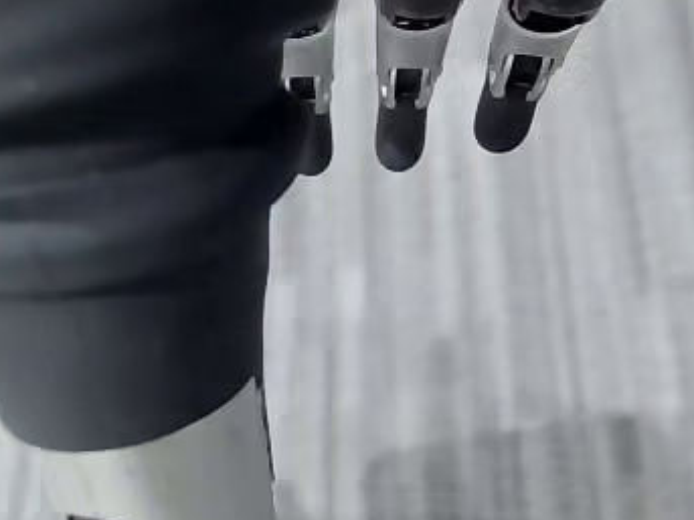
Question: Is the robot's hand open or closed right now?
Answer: The hand looks open, with its visible fingers extended.

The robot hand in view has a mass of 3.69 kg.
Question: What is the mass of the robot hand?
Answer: 3.69 kg

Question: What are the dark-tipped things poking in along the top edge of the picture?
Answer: robot fingers

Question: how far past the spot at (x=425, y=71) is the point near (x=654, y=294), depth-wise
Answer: around 398mm

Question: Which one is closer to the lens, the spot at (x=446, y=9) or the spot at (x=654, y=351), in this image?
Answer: the spot at (x=446, y=9)

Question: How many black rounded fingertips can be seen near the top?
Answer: three

